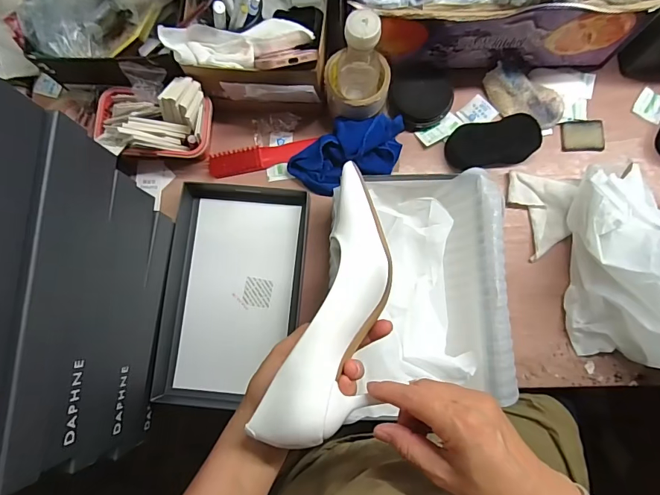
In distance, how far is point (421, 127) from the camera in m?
0.634

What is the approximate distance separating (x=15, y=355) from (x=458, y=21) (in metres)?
0.568

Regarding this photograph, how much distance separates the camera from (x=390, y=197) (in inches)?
22.92

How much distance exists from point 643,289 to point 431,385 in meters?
0.328

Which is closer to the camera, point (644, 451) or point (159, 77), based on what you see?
point (159, 77)

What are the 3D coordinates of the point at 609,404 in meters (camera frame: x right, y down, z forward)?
(0.709, 0.397, 1.054)

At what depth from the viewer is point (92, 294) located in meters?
0.407

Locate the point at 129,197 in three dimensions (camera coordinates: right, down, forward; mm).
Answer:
(-228, -56, 474)

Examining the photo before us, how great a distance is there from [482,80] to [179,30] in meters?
0.435

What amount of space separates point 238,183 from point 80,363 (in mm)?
332

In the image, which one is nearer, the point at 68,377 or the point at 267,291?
the point at 68,377

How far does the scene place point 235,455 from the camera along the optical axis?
13.49 inches

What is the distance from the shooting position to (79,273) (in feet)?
1.258

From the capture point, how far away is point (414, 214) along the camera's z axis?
1.916ft

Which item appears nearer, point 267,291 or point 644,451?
point 267,291

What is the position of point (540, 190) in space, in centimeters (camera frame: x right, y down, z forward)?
(29.9, -8.1, 59.1)

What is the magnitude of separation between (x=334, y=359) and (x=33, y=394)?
23.7 cm

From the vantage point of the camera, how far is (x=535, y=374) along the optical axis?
567 mm

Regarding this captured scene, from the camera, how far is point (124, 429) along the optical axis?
0.487m

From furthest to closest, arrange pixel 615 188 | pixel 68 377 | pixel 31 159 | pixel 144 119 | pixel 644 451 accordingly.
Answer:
1. pixel 644 451
2. pixel 144 119
3. pixel 615 188
4. pixel 68 377
5. pixel 31 159

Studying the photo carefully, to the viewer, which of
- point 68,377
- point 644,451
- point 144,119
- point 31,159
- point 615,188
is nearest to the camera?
point 31,159

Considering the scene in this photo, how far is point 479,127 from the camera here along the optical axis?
0.587 m

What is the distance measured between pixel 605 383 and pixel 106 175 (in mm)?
665
